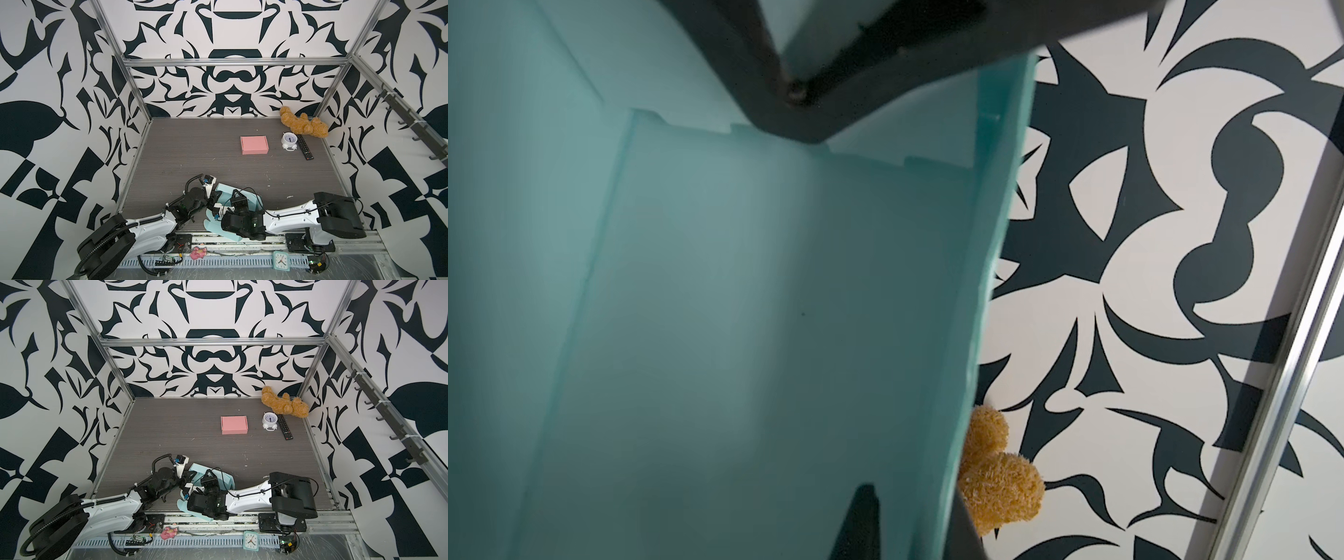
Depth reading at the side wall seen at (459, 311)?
about 122 mm
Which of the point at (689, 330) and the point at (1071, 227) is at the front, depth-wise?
the point at (689, 330)
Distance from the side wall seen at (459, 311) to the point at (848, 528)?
about 108 mm
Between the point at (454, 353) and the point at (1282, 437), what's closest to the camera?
the point at (454, 353)
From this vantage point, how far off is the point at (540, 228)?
about 134 mm
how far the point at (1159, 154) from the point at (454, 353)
about 682 mm
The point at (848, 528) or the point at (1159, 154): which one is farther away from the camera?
the point at (1159, 154)
